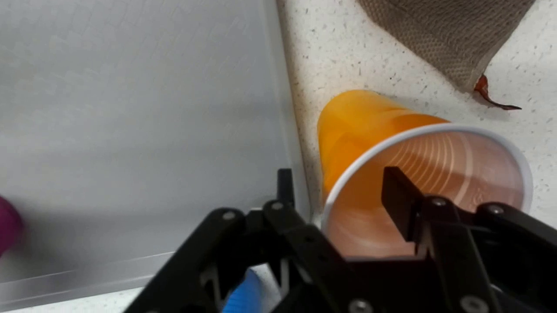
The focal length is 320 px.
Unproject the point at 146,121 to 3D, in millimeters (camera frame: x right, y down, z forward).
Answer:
(-98, -23, 231)

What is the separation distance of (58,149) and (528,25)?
0.348m

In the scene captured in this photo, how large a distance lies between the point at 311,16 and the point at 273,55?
0.035 metres

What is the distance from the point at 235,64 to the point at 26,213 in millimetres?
212

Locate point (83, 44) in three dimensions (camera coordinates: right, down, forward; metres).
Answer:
(-0.128, -0.070, 0.205)

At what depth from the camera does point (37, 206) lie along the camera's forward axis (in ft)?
0.841

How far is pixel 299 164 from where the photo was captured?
249 millimetres

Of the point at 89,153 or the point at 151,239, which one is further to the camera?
the point at 151,239

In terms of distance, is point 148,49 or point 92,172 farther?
point 92,172

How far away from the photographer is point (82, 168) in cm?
24.4

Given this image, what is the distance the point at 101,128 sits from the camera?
0.759 feet

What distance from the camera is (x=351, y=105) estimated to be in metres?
0.197

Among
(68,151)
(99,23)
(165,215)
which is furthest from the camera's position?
(165,215)

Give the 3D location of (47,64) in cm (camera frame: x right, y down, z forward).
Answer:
(-15.4, -5.8, 20.9)

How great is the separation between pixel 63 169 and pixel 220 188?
0.392ft

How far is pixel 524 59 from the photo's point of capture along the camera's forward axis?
230mm

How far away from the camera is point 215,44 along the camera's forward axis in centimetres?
21.1

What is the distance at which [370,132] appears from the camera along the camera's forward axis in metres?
0.146

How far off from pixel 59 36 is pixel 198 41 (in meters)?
0.087

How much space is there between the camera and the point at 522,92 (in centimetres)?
24.2

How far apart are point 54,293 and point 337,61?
12.34 inches

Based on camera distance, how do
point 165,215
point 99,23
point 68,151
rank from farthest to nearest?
point 165,215 → point 68,151 → point 99,23

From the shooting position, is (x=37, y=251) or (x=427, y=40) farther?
(x=37, y=251)
